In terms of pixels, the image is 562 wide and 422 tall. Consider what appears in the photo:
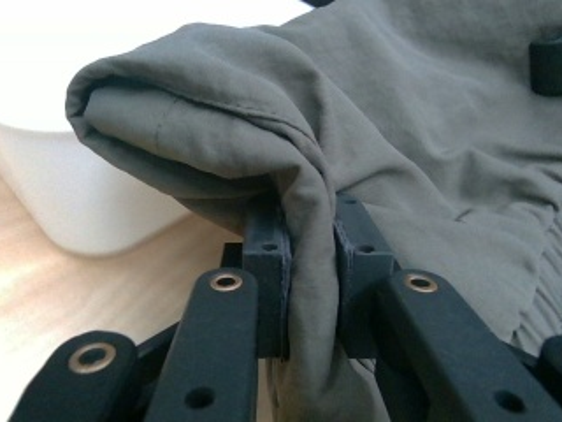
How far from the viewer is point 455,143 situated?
0.171 metres

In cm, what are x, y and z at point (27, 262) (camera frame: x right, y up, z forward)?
(-13.3, -2.7, 19.2)

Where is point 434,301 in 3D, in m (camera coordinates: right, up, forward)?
(0.027, -0.016, 0.068)

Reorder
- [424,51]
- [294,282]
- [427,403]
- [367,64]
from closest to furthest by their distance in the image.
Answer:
[427,403], [294,282], [367,64], [424,51]

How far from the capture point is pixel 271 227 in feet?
0.286

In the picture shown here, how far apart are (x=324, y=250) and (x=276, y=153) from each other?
0.024 m

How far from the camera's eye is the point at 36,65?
0.278 metres

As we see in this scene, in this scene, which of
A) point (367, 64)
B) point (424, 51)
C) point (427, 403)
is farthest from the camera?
point (424, 51)

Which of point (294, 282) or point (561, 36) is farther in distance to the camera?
point (561, 36)

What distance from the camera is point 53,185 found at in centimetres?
15.6

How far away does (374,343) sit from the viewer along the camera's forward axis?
0.266 feet

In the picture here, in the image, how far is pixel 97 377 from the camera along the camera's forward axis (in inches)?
2.05

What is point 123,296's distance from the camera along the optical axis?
0.624 ft

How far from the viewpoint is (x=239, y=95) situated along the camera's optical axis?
0.086 meters

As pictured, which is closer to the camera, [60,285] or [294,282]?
[294,282]

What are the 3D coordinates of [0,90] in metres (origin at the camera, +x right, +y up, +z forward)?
(-0.202, 0.087, 0.262)

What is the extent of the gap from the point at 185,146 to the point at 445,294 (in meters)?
0.061

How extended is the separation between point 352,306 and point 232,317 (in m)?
0.029

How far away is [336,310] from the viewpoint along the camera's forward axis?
0.083m

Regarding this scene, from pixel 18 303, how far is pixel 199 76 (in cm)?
16.2

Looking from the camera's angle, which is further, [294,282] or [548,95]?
[548,95]

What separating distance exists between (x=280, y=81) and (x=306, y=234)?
45 millimetres

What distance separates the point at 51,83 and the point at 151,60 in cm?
25.3
